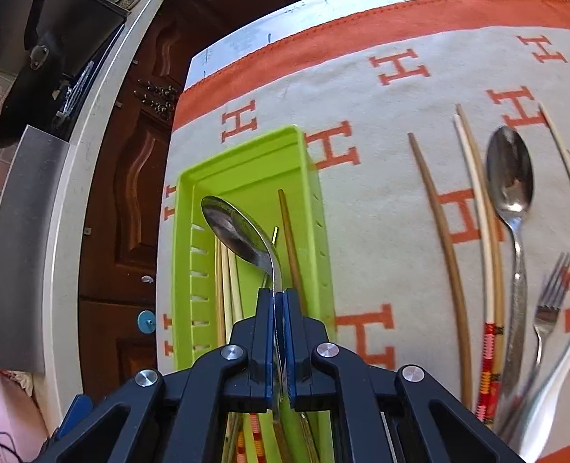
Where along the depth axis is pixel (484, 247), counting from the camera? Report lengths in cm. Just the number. 14.5
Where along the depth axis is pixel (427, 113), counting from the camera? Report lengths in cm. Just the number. 18.5
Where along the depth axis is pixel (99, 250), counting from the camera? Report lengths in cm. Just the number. 32.6
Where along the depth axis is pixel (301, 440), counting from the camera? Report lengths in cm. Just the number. 16.2
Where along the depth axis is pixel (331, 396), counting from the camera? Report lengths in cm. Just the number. 6.3
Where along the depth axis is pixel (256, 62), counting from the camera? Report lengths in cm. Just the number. 29.5
